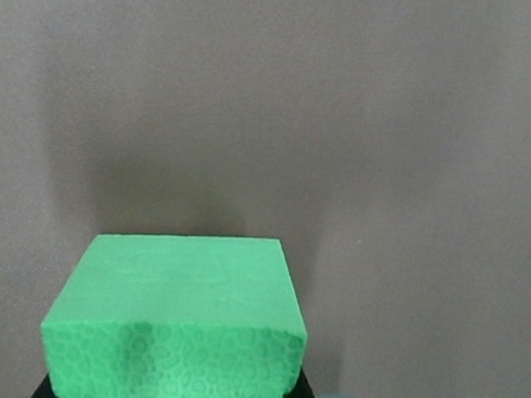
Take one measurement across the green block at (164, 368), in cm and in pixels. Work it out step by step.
Actual size: about 5.6 cm
Edges: (48, 368), (299, 368)
Size in pixels = 299 - 48 = 251 px
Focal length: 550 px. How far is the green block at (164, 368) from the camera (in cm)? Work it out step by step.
Depth = focal length * actual size / size in pixels = 550 * 5.6 / 251 = 12.3 cm
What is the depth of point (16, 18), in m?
0.166
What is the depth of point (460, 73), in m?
0.176
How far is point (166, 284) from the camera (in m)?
0.138
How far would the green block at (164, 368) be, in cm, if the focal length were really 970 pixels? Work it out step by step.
Depth = focal length * actual size / size in pixels = 970 * 5.6 / 251 = 21.6 cm
